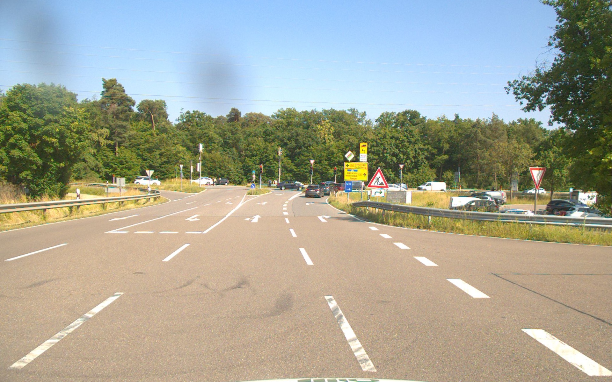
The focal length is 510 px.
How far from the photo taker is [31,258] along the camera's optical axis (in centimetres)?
1069

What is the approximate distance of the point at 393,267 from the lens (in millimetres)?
10035

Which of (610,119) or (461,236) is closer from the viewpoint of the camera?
(461,236)

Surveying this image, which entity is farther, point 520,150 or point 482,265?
point 520,150

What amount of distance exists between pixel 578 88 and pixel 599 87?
7.19ft

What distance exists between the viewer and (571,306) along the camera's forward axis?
6818 millimetres

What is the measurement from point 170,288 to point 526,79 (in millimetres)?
15808

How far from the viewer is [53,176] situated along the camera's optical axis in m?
43.2

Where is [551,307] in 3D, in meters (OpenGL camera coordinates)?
(3.16, -1.49, -6.76)

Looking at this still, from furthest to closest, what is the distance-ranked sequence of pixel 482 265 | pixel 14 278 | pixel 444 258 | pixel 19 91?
pixel 19 91 → pixel 444 258 → pixel 482 265 → pixel 14 278

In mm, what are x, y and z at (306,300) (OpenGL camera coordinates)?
(-65, -1447, -6967)

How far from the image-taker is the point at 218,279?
846 cm

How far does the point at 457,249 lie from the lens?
13.0 m

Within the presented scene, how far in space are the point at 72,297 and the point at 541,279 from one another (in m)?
7.48

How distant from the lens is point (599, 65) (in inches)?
664

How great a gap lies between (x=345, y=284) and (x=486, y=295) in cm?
213

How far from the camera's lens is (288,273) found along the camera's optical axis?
902 cm

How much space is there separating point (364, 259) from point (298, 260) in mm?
1429

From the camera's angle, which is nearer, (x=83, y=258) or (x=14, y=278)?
(x=14, y=278)

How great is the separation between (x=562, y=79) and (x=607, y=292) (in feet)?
42.6

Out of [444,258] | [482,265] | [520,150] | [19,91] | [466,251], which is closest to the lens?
[482,265]

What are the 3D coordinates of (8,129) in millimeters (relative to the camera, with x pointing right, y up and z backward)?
(-22569, 4181, -38438)

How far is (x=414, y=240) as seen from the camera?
590 inches
